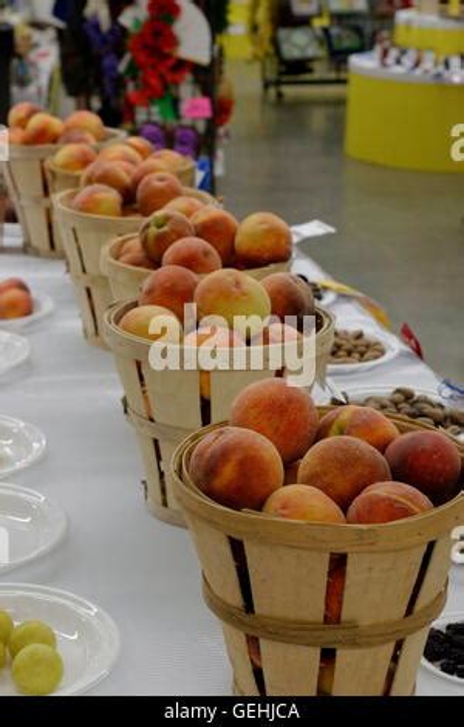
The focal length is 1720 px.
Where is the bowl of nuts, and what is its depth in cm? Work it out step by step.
Position in the image: (361, 350)
Edges: (331, 356), (398, 341)
Apparent size = sqrt((398 - 331)**2 + (356 - 341)**2) = 69 px
Real size ~ 9.4 cm
Depth = focal length * real size / apparent size = 1720 * 9.4 / 69 = 234.3 cm
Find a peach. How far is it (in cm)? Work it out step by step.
Position in the image: (237, 467)
Edges: (192, 453), (282, 483)
Apparent size = sqrt((282 - 192)**2 + (483 - 453)**2) = 95 px
Real size ~ 7.8 cm
Depth = focal length * real size / apparent size = 1720 * 7.8 / 95 = 141.2 cm
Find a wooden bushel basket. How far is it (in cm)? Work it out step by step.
Position in the image: (180, 401)
Edges: (135, 429), (325, 311)
Apparent size = sqrt((325 - 135)**2 + (429 - 311)**2) = 224 px
Real size ~ 22.5 cm
Depth = focal length * real size / apparent size = 1720 * 22.5 / 224 = 172.8 cm
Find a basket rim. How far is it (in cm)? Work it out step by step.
Position in the image: (144, 342)
Edges: (104, 324), (333, 324)
Apparent size = 333 - 104 = 229 px
Real size ~ 24.5 cm
Depth = focal length * real size / apparent size = 1720 * 24.5 / 229 = 184.0 cm
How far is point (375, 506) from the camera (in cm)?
137.8
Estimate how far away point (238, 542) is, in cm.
138.1
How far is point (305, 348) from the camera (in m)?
1.729
